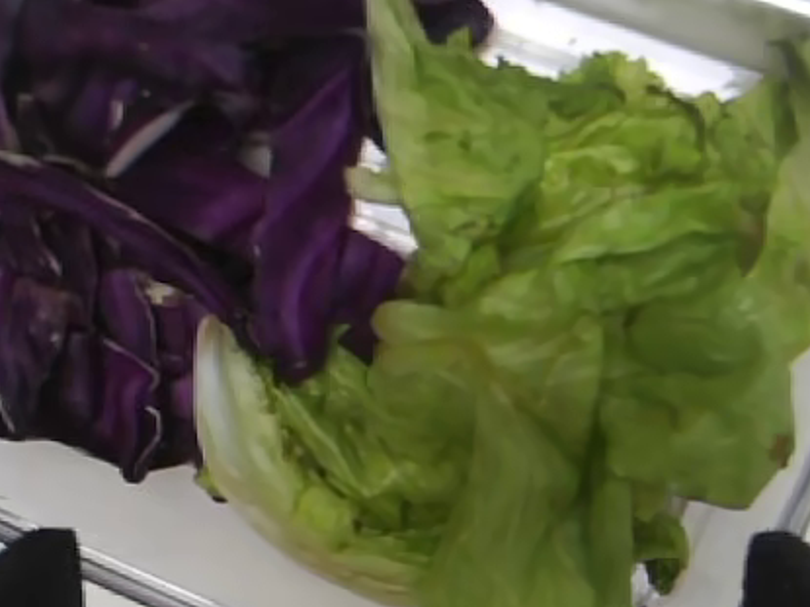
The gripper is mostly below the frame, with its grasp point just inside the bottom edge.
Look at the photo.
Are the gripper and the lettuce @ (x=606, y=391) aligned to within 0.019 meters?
No.

